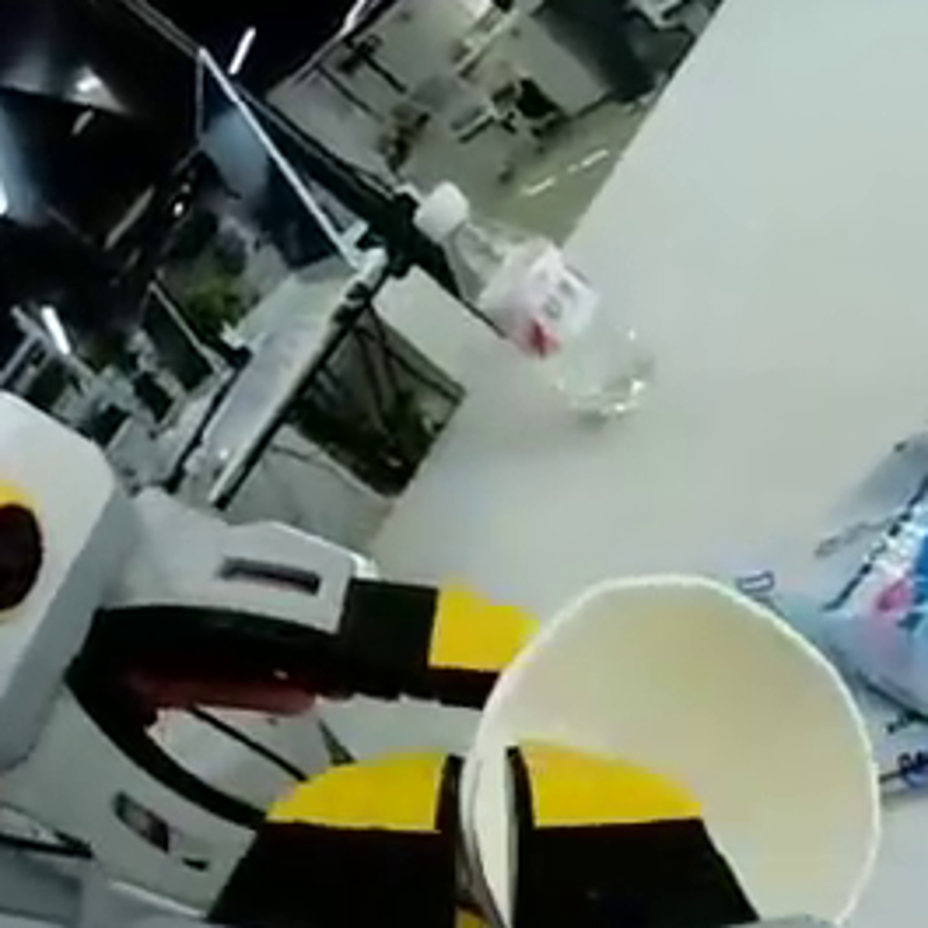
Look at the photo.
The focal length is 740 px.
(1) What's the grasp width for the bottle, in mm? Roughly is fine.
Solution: 56
